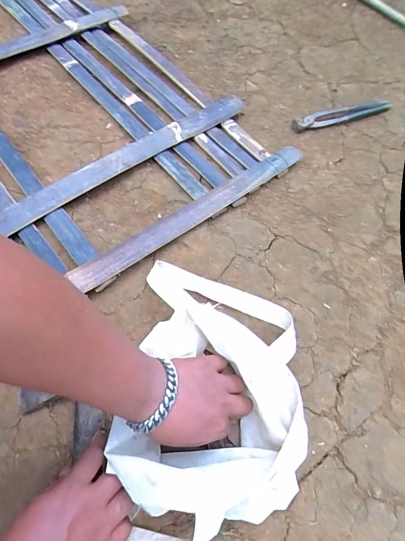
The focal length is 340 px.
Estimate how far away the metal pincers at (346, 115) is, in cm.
69.8
